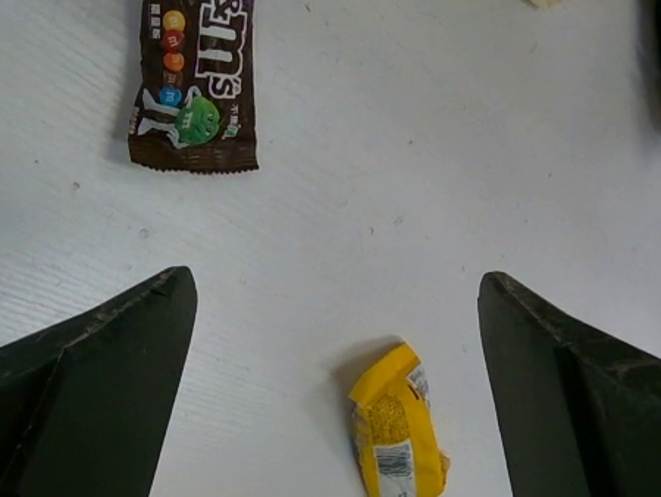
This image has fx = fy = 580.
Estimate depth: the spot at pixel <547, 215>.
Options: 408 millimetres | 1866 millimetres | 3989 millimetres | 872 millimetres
408 millimetres
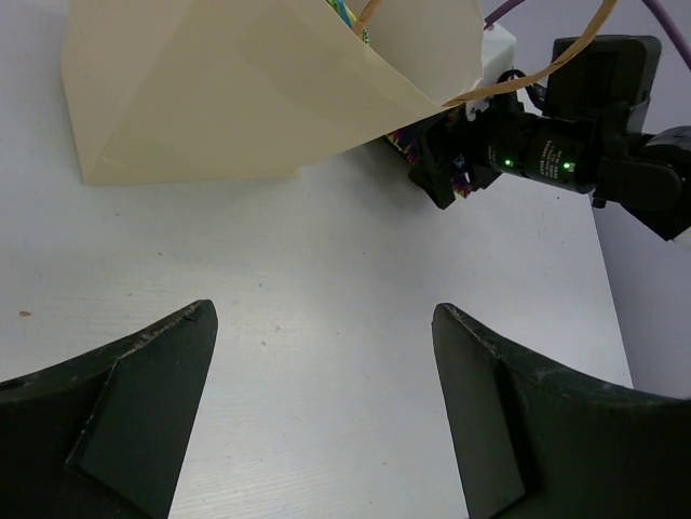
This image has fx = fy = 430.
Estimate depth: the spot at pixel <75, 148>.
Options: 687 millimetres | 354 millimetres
354 millimetres
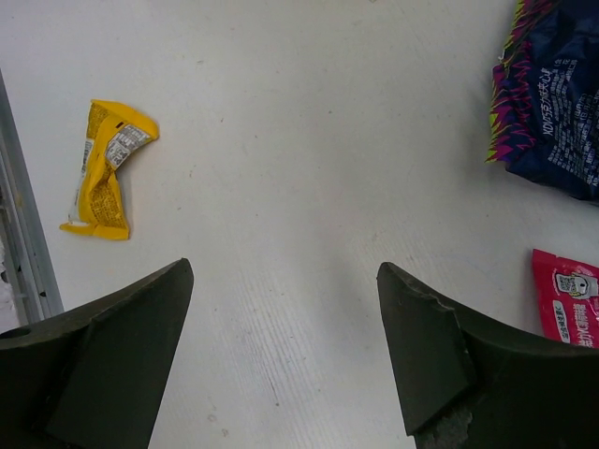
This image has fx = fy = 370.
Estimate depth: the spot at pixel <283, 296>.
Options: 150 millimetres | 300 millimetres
300 millimetres
